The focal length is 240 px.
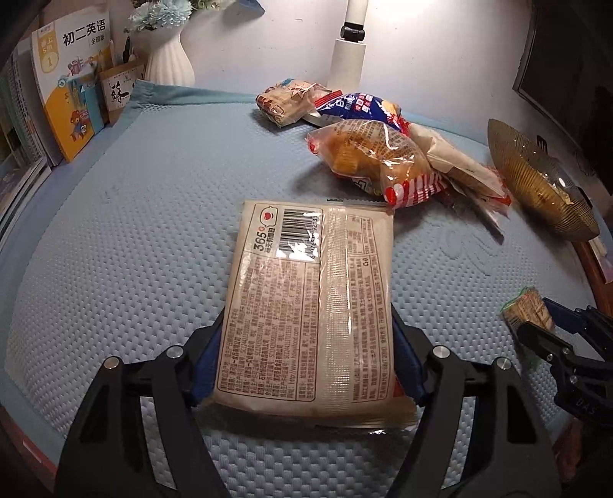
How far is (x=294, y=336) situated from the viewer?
88mm

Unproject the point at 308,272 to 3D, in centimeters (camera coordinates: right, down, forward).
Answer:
(0.1, 1.2, 10.7)

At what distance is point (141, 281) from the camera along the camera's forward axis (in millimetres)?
130

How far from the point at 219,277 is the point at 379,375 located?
4.25 inches

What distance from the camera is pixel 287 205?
0.129m

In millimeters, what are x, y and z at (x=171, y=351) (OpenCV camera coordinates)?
(-47, 37, 68)

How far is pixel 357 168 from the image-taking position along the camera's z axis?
0.157 meters

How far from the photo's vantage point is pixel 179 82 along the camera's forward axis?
10.85 inches

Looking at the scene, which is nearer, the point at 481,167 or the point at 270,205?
the point at 270,205

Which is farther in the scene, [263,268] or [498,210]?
[498,210]

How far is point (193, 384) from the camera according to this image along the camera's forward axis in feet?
0.198

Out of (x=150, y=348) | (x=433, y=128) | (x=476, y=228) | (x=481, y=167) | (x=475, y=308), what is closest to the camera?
(x=150, y=348)

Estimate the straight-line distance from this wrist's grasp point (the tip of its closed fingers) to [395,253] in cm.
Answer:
7.9

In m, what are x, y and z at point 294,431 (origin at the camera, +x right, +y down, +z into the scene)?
(-0.006, 0.092, 0.090)

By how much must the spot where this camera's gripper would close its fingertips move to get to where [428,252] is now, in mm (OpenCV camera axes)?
(95, -30, 37)

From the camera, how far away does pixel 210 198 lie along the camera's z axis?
0.181 m

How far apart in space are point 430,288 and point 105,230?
0.870 ft

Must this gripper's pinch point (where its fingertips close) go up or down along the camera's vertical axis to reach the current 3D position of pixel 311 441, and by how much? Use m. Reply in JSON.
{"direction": "down", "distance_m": 0.062}

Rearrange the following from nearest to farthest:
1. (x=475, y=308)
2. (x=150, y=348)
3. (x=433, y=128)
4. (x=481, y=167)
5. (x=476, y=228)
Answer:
(x=150, y=348) → (x=475, y=308) → (x=481, y=167) → (x=476, y=228) → (x=433, y=128)

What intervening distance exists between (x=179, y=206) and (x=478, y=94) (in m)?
0.570

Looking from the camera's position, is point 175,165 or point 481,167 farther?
point 175,165

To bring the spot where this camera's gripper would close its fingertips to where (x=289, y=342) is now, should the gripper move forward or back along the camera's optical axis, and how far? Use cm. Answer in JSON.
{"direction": "back", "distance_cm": 4.4}

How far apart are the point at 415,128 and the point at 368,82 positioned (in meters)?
0.218

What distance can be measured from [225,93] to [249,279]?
13.97 inches

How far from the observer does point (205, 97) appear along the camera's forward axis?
0.303 metres

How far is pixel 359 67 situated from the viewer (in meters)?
0.265

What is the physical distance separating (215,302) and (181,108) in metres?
0.330
